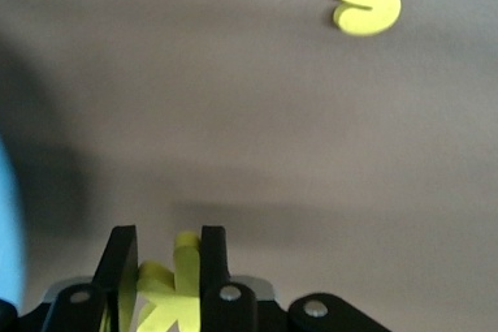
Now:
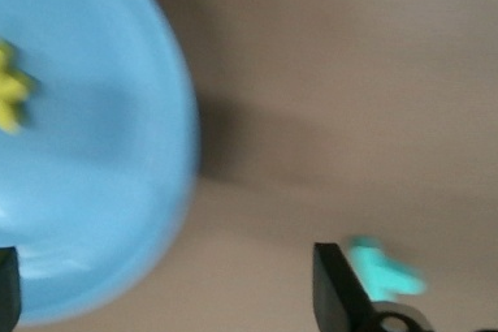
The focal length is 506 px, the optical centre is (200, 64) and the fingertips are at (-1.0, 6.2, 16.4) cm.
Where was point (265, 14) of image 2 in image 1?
[92, 65]
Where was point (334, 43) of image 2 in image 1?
[174, 93]
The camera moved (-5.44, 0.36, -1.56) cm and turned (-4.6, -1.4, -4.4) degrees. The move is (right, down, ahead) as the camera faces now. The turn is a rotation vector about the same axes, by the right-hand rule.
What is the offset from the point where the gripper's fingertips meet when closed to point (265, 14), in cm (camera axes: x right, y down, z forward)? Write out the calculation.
Match in image 1: (92, 65)
Lens distortion: small
With the camera's turn undone = (92, 65) rotated by (4.6, 1.4, 4.4) degrees = (106, 17)
Shift in x = 106 − 265 = -159 px
Pixels from centre = 106 − 200 = -94 px
Depth = (focal length × move right − pixels from centre × move ahead) ÷ shift = (506 × (-5.44) − (-94) × (-1.56)) ÷ (-159) = (-2752.64 − 146.64) ÷ (-159) = -2899.28 ÷ (-159) = 18.2 cm
Right of the camera = (x − centre x) × depth ÷ focal length = (265 − 200) × 18.2 ÷ 506 = 2.3 cm
Down from the camera = (y − centre y) × depth ÷ focal length = (14 − 64) × 18.2 ÷ 506 = -1.8 cm
From the fingertips = (right, down, depth) − fingertips = (2.3, -1.8, 18.2) − (-1.0, 6.2, 16.4) = (3.3, -8.0, 1.8) cm
Between the fingers? no
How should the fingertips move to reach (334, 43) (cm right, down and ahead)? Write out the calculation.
Match in image 1: (174, 93)
Lens distortion: small
With the camera's turn undone = (174, 93) rotated by (4.6, 1.4, 4.4) degrees = (186, 51)
Shift in x = 186 − 334 = -148 px
Pixels from centre = 186 − 200 = -14 px
Depth = (focal length × move right − pixels from centre × move ahead) ÷ shift = (506 × (-5.44) − (-14) × (-1.56)) ÷ (-148) = (-2752.64 − 21.84) ÷ (-148) = -2774.48 ÷ (-148) = 18.7 cm
Right of the camera = (x − centre x) × depth ÷ focal length = (334 − 200) × 18.7 ÷ 506 = 5.0 cm
Down from the camera = (y − centre y) × depth ÷ focal length = (43 − 64) × 18.7 ÷ 506 = -0.8 cm
From the fingertips = (right, down, depth) − fingertips = (5.0, -0.8, 18.7) − (-1.0, 6.2, 16.4) = (6.0, -7.0, 2.3) cm
Between the fingers? no
